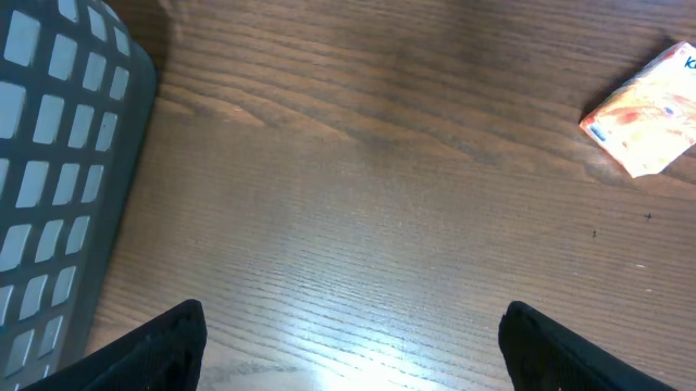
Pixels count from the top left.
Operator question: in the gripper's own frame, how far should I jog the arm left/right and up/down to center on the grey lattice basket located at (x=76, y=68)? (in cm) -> Shift 15.5 cm to the left and 5.0 cm up.
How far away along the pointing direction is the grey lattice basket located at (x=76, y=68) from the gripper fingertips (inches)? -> Approximately 5.5 in.
